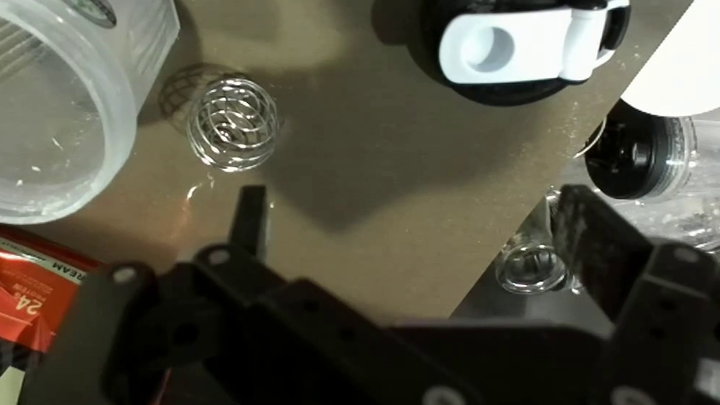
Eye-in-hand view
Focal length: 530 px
Consider two claims. First: the shaker is farther from the lens than the ball. Second: the ball is farther from the lens than the shaker. Which one is wrong, the first claim or the second claim? -> The first claim
Scanning this photo from bottom to top, which of the ball or the shaker do you reach last? -> The shaker
If you ran a tape measure from the lens to each object, which of the shaker or the ball would give the smaller reading? -> The shaker
Which way, left or right, should the ball be pushed, as seen from the camera, to bring it to the middle of the picture? -> Right
